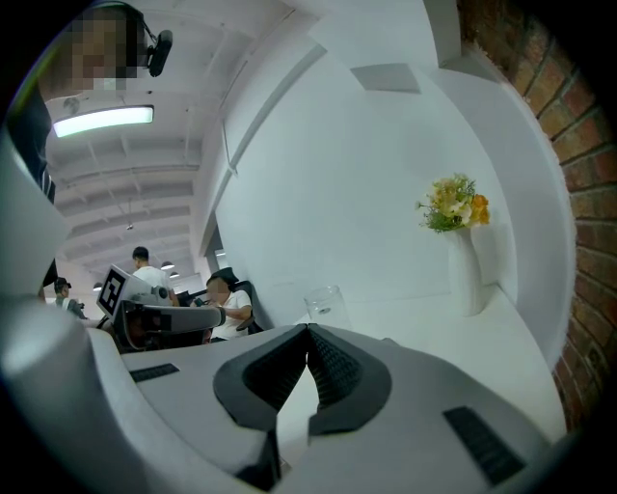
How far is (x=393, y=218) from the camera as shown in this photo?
483mm

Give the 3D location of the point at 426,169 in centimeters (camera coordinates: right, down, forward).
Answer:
(39.1, -25.8, 37.2)

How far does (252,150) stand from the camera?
103.7 cm

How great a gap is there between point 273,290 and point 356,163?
41.89 inches

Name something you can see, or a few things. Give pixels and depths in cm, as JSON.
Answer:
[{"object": "cup", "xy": [325, 301], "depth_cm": 24.4}]

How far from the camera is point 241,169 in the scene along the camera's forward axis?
1.20 meters

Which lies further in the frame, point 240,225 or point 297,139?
point 240,225

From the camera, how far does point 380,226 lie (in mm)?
523

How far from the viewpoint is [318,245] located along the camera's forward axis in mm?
751

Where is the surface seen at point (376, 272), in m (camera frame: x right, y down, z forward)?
(0.278, 0.106, 0.563)

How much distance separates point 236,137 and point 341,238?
4.399 ft

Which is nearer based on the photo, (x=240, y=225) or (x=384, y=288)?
(x=384, y=288)

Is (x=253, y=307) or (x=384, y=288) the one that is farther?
(x=253, y=307)

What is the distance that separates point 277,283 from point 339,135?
3.364 feet

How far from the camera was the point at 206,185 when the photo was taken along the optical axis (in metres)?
1.91

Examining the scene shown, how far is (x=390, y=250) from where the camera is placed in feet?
1.67

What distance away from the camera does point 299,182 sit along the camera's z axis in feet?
2.51

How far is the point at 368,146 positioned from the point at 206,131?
8.944ft
